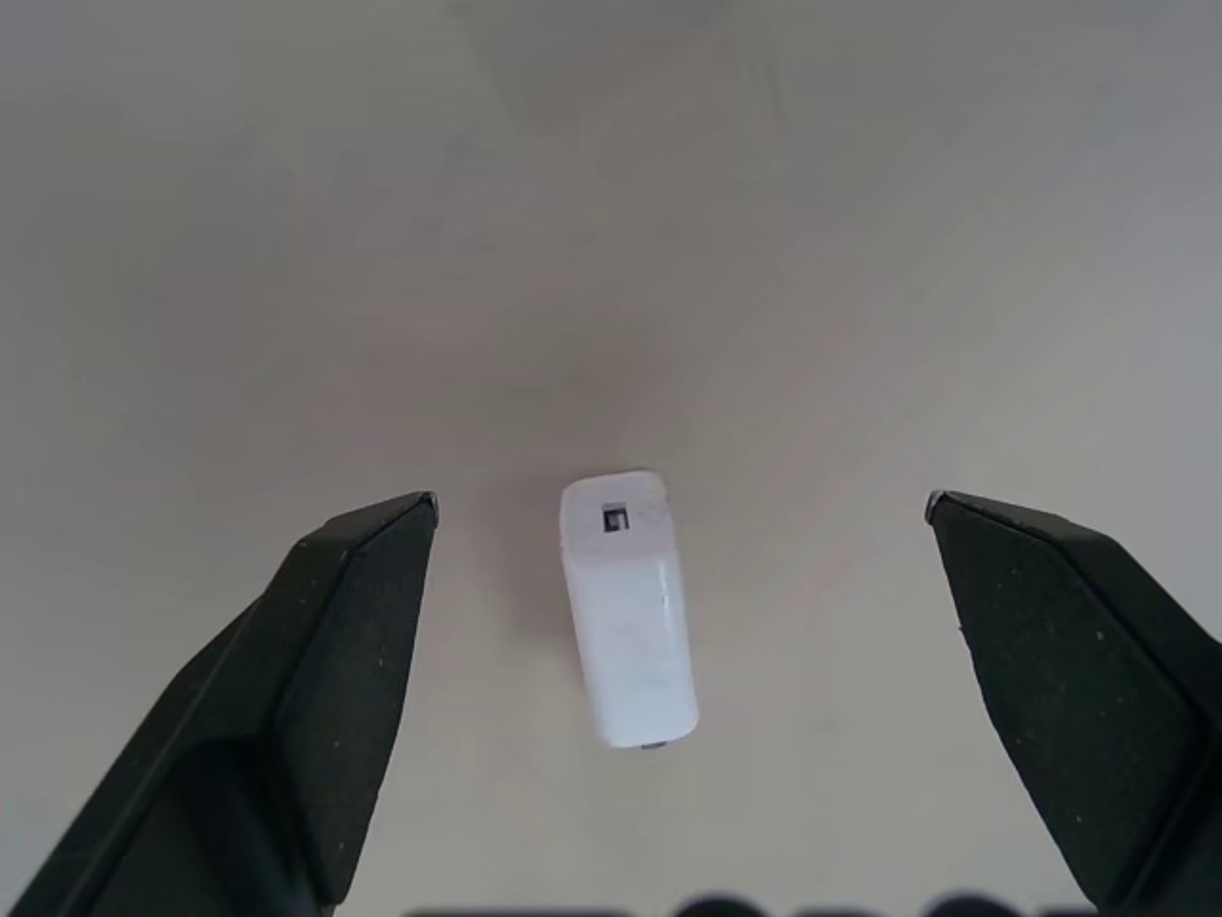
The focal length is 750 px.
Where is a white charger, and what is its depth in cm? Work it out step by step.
Position in the image: (631, 606)
Edge pixels: (607, 474), (649, 746)
Apparent size = √((649 - 607)² + (746 - 474)²) = 275 px
Real size ≈ 5.5 cm
Distance from the camera = focal length × real size / apparent size = 750 × 5.5 / 275 = 15.0 cm
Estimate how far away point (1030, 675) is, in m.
0.080
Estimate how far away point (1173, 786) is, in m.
0.061
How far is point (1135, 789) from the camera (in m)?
0.065
